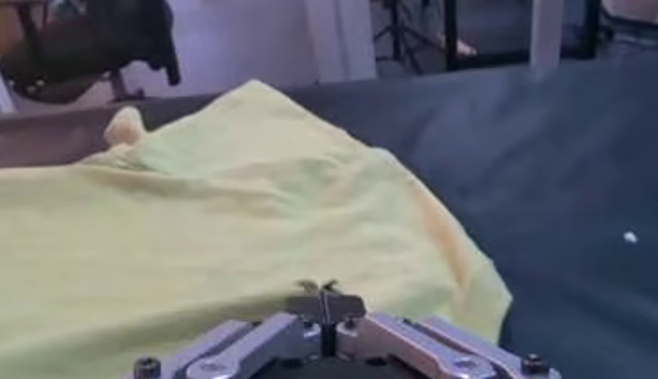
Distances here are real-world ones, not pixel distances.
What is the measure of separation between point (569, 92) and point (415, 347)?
0.316m

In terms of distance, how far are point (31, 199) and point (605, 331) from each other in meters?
0.358

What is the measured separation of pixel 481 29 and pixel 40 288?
2.543 m

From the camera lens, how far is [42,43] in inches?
67.25

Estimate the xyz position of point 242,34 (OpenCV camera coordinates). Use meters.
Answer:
(-0.481, -0.848, 3.177)

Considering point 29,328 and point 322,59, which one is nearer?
point 29,328

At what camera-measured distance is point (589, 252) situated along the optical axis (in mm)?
295

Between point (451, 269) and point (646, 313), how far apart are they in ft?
0.273

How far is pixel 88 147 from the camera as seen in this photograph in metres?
0.457

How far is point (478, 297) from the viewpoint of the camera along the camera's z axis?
269mm

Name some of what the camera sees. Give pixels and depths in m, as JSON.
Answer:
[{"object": "shirt", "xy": [77, 254], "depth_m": 0.342}]

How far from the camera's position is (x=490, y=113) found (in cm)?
42.0

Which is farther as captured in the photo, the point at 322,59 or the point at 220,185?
the point at 322,59

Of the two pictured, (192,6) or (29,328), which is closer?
(29,328)

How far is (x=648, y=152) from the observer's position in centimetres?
35.7

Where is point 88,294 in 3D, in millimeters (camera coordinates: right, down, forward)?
(-130, 56, 311)

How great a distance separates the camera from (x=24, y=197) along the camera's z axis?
0.402 metres

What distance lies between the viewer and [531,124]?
40.1cm
